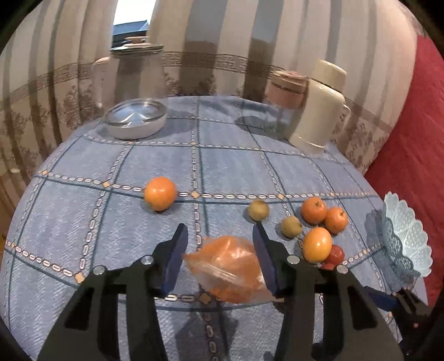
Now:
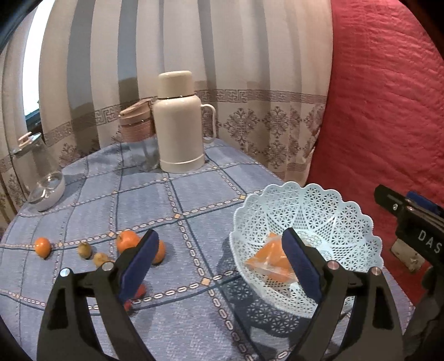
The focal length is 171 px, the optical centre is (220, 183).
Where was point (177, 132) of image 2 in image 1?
[325, 117]
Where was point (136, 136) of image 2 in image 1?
[288, 102]
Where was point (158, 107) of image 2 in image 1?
[315, 88]
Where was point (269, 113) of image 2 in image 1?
[355, 126]
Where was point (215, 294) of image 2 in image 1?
[372, 261]
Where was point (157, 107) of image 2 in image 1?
[314, 87]
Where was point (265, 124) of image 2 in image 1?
[349, 134]
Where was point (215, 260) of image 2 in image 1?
[365, 237]
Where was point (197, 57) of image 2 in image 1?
[322, 52]
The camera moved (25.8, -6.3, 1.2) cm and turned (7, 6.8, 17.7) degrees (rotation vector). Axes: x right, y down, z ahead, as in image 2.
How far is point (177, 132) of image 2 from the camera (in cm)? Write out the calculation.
Match in image 1: (325, 117)
Lens distortion: too large to triangulate
Depth by eye ≈ 36.9 cm
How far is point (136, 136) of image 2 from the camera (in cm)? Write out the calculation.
Match in image 1: (288, 102)
Lens distortion: too large to triangulate
Depth by eye ≈ 36.1 cm
